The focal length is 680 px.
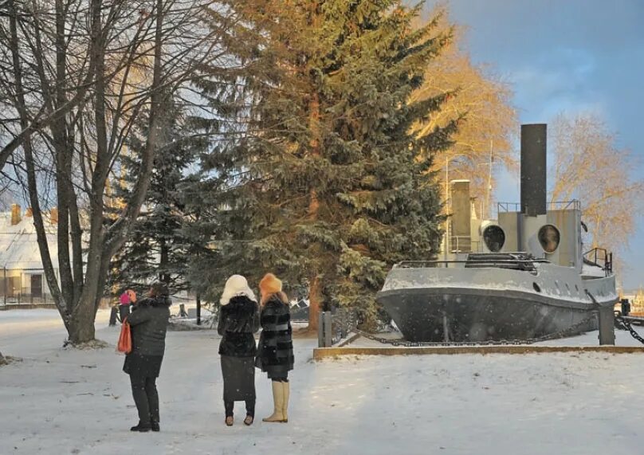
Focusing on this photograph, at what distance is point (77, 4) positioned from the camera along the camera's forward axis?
12.4 meters

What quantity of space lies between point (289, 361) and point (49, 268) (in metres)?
10.6

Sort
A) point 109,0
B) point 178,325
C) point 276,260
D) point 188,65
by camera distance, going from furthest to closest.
1. point 178,325
2. point 276,260
3. point 188,65
4. point 109,0

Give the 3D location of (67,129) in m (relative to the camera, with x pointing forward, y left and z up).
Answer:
(14.74, 5.54, 2.13)

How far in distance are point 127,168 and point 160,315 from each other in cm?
1997

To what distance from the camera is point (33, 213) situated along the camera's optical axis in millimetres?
15453

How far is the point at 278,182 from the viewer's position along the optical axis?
60.8 ft

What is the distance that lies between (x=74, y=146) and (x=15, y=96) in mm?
4967

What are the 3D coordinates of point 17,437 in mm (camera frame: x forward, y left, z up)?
(6508, 2918, -2011)

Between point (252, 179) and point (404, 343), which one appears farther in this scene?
point (252, 179)

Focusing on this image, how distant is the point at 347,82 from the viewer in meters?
18.3

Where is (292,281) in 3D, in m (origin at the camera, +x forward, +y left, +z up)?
(18.36, 0.81, -1.47)

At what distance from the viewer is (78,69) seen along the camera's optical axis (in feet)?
40.2

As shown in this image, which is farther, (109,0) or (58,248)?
(58,248)

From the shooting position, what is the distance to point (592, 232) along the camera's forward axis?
44.4 m

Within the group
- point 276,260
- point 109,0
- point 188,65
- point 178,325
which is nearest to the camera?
point 109,0

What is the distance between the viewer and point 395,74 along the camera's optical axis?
743 inches

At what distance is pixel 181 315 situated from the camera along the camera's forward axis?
116ft

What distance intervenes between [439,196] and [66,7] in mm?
12076

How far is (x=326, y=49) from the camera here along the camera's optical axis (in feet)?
61.5

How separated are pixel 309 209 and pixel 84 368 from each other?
8.36m

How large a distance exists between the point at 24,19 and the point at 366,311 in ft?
36.1

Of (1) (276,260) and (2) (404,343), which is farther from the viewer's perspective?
(1) (276,260)
